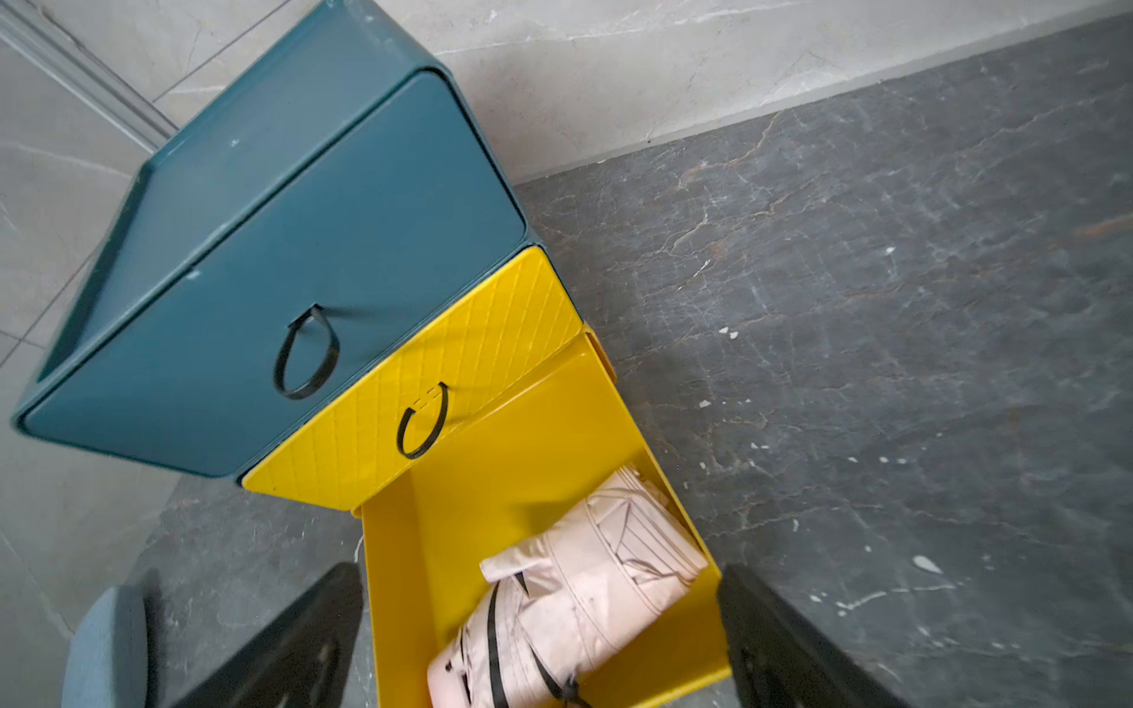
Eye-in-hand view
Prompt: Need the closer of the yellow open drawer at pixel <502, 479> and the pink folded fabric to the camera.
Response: The pink folded fabric

